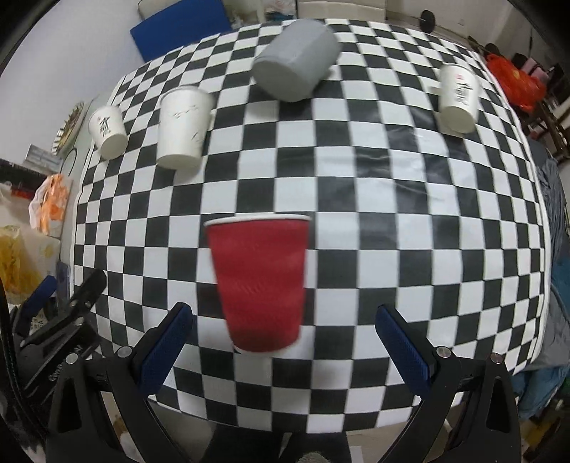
distance from camera to the point at 292,126: 245 mm
distance from camera to the point at 413,95: 229 mm
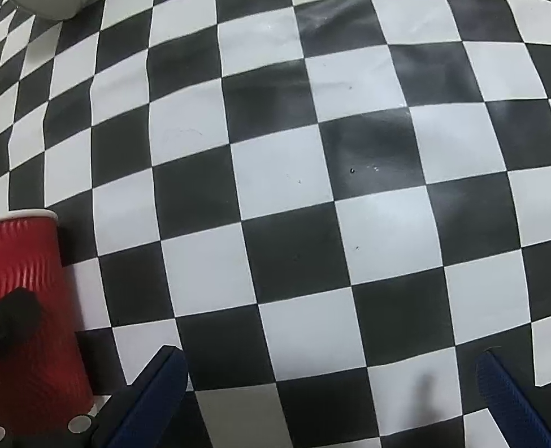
distance from camera to the point at 480,16: 153 mm
distance from camera to the point at 90,160: 183 mm
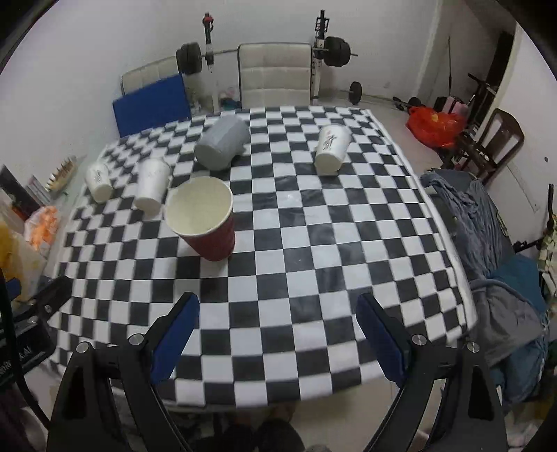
distance from camera to the point at 263,225: 367 mm
distance from camera to the point at 313,290: 313 mm
